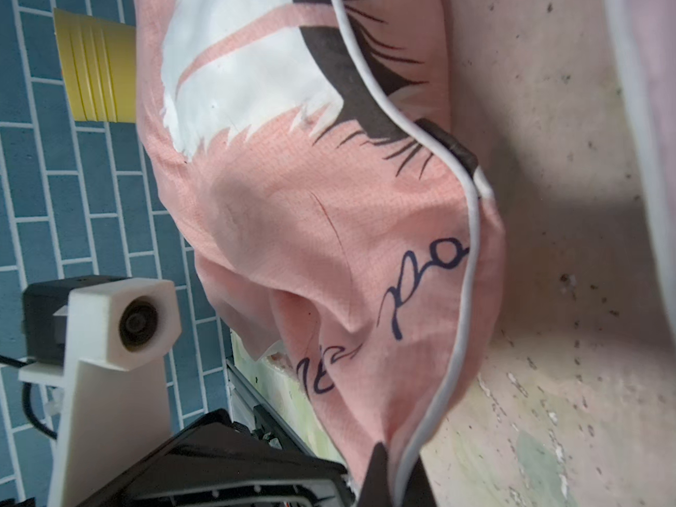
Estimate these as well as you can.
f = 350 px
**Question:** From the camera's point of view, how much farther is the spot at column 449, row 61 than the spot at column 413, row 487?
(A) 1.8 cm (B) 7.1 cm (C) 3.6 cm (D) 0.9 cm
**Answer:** (B)

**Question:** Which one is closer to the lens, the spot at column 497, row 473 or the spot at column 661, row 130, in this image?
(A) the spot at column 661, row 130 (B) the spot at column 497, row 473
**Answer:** (A)

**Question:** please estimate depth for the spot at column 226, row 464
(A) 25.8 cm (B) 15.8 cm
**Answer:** (B)

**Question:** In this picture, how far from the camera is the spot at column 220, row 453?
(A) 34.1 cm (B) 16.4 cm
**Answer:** (B)

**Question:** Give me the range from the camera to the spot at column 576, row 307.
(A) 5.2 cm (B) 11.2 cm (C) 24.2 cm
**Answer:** (B)

